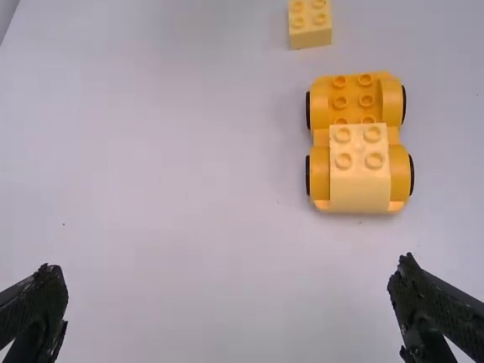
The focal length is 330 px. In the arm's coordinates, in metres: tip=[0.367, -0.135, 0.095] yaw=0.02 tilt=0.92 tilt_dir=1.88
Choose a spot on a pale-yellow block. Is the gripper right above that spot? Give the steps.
Pale-yellow block: pixel (360, 165)
Going straight down, the gripper lands at: (294, 294)
Error right in the image ≈ 0.048 m
Error up in the image ≈ 0.066 m
Image right, in the arm's axes = (cos(yaw), sin(yaw)) = (cos(0.02), sin(0.02)) = (1.000, 0.020)
Image up, in the arm's axes = (-sin(yaw), cos(yaw)) = (-0.020, 1.000)
Move = error right * image right + error up * image up = 0.048 * (1.000, 0.020) + 0.066 * (-0.020, 1.000) = (0.047, 0.067) m
Target = tip + move = (0.367, -0.135) + (0.047, 0.067) = (0.414, -0.068) m
Distance to move = sqrt(0.047^2 + 0.067^2) = 0.082 m
Lined up (within 0.02 m)? 0.082 >= 0.02, so no
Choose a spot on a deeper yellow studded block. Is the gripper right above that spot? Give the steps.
Deeper yellow studded block: pixel (309, 12)
Going straight down, the gripper lands at: (294, 294)
Error right in the image ≈ 0.034 m
Error up in the image ≈ 0.200 m
Image right, in the arm's axes = (cos(yaw), sin(yaw)) = (cos(0.02), sin(0.02)) = (1.000, 0.020)
Image up, in the arm's axes = (-sin(yaw), cos(yaw)) = (-0.020, 1.000)
Move = error right * image right + error up * image up = 0.034 * (1.000, 0.020) + 0.200 * (-0.020, 1.000) = (0.030, 0.201) m
Target = tip + move = (0.367, -0.135) + (0.030, 0.201) = (0.397, 0.066) m
Distance to move = sqrt(0.030^2 + 0.201^2) = 0.203 m
Lined up (within 0.02 m)? 0.203 >= 0.02, so no
